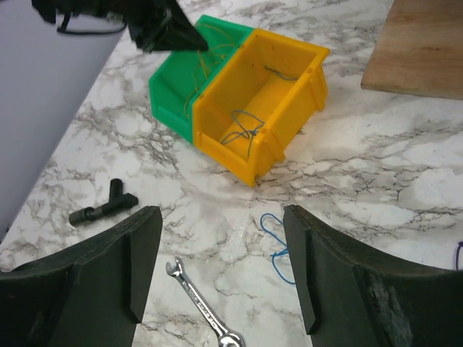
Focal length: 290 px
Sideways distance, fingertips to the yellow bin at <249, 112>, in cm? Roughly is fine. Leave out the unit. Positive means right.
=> +3
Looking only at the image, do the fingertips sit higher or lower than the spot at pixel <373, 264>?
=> Higher.
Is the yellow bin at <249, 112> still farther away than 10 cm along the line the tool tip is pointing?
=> Yep.
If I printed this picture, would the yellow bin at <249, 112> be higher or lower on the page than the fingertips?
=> Higher.
